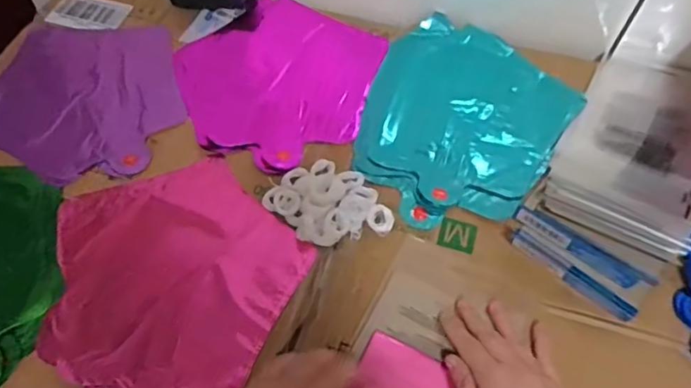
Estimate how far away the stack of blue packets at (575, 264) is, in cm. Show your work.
Edge pixels: (515, 215), (645, 297)
Real span ~ 13.5 cm
Span in pixels = sqrt((645 - 515)**2 + (297 - 215)**2) = 154 px
Focal length ~ 550 px
Depth = focal length * real span / span in pixels = 550 * 13.5 / 154 = 48.2 cm
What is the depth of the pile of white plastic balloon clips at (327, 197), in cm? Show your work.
Edge pixels: (260, 201), (394, 222)
Real span ~ 12.9 cm
Span in pixels = sqrt((394 - 260)**2 + (222 - 201)**2) = 136 px
Depth = focal length * real span / span in pixels = 550 * 12.9 / 136 = 52.2 cm
